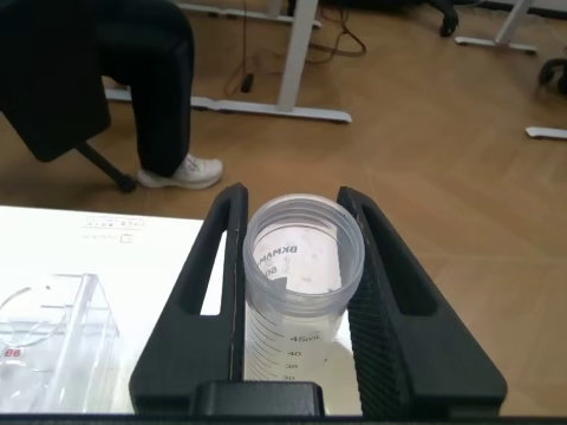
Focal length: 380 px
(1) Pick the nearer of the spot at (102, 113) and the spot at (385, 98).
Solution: The spot at (102, 113)
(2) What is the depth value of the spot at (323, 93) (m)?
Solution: About 1.80 m
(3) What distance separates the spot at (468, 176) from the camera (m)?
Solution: About 1.57 m
